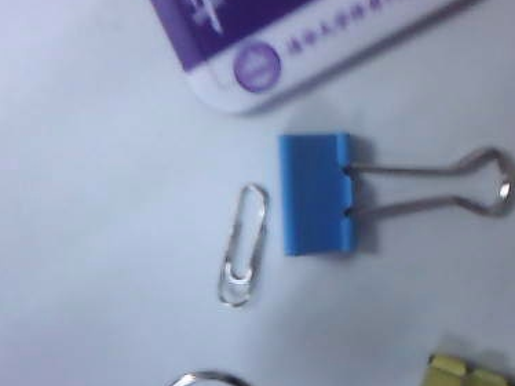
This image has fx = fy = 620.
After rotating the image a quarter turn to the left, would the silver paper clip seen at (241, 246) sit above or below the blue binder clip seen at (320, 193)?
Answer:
below
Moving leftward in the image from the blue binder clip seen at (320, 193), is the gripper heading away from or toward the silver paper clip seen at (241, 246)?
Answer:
toward
